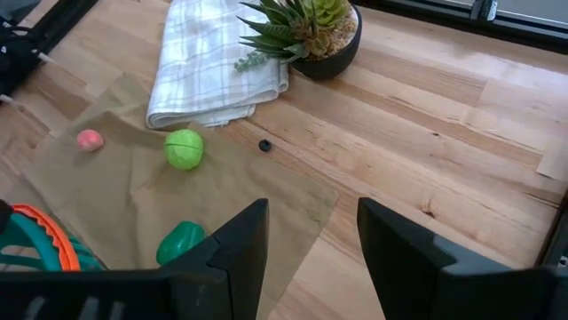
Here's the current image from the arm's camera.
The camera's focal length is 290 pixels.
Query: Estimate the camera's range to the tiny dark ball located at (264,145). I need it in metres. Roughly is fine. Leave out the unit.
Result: 0.37
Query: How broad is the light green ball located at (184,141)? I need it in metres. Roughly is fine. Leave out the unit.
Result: 0.05
